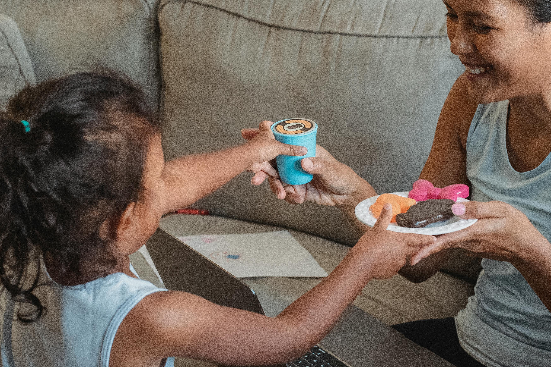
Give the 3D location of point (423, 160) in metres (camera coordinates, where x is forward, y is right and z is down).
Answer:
(1.63, 0.33, -0.05)

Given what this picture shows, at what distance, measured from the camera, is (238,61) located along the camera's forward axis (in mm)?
1866

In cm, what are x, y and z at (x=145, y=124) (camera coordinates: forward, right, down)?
(92, -17, -8)

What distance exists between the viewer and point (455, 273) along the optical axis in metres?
1.70

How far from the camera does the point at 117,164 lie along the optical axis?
877 millimetres

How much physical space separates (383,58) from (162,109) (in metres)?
0.69

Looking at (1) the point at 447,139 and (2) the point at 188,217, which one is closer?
(1) the point at 447,139

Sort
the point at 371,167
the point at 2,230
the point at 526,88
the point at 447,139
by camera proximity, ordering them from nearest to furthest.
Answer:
1. the point at 2,230
2. the point at 526,88
3. the point at 447,139
4. the point at 371,167

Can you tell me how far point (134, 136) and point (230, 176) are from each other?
0.34 metres

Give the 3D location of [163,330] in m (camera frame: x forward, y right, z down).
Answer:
(0.86, -0.13, 0.17)

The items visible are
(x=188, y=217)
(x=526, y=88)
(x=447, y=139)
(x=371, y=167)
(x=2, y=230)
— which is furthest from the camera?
(x=188, y=217)

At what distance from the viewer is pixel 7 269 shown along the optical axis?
0.97 metres

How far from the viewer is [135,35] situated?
2.04 metres

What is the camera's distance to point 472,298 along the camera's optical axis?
135 centimetres

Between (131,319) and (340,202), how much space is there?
616 millimetres

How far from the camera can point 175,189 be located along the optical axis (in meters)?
1.16

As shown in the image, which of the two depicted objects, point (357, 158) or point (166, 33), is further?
point (166, 33)

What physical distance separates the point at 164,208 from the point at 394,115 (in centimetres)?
77

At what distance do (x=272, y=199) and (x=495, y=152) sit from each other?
2.39ft

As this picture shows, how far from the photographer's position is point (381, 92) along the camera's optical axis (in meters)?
1.67

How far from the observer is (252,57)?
1.85 m

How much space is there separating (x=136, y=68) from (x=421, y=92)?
851mm

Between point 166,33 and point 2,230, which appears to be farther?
point 166,33
